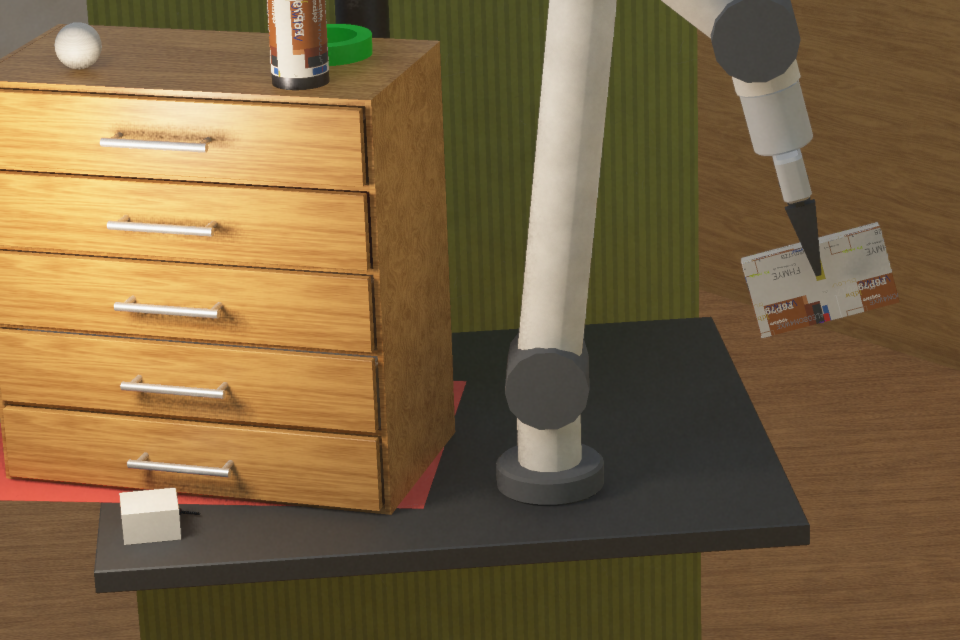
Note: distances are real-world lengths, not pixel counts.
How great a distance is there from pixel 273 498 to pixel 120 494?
188 millimetres

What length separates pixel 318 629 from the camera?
172.41 inches

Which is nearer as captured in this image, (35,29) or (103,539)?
(103,539)

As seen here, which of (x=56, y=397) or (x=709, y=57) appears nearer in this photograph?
(x=56, y=397)

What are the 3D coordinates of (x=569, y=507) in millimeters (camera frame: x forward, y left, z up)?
(3451, -110, -229)

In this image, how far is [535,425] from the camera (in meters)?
3.428

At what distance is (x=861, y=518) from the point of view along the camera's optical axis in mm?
5500

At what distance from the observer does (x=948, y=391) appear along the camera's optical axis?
609.6cm

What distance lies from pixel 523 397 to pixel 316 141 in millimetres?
408

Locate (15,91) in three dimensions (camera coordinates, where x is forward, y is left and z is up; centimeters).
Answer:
(338.6, 55.8, 27.4)

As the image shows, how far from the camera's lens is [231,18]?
158.71 inches

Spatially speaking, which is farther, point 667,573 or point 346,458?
point 667,573

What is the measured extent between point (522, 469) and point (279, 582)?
96.6 centimetres

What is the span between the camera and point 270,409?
3431 millimetres

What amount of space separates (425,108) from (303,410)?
1.313 ft

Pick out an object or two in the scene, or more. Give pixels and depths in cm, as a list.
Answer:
- box [825, 294]: 338.0 cm

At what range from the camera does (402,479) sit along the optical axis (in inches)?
137.04

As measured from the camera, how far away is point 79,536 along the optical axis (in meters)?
5.544
